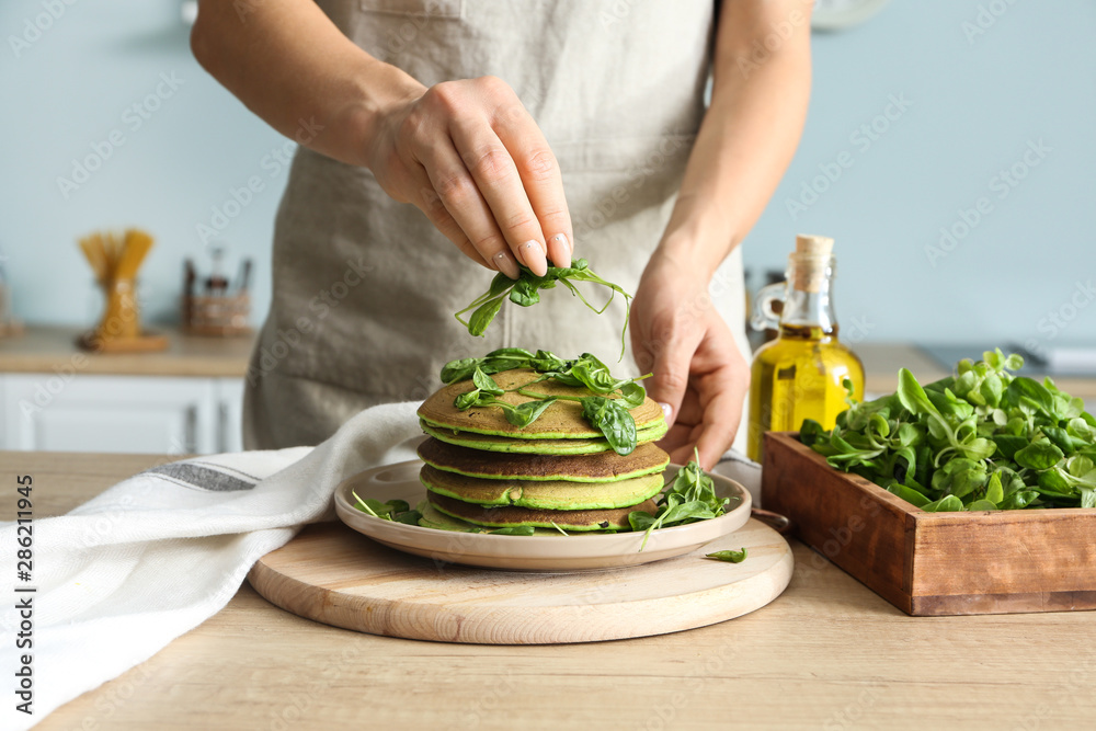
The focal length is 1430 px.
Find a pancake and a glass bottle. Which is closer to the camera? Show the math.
Pancake: at (544, 463), depth ≈ 82.0 cm
Glass bottle: at (801, 350), depth ≈ 105.5 cm
Depths: 82.0 < 105.5
Closer: pancake
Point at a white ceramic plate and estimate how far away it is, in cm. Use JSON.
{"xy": [526, 545], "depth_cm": 77.9}
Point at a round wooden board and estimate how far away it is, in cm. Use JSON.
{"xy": [515, 598], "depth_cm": 77.1}
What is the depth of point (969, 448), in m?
0.855
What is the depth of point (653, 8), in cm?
125.5
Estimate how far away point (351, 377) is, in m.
1.288
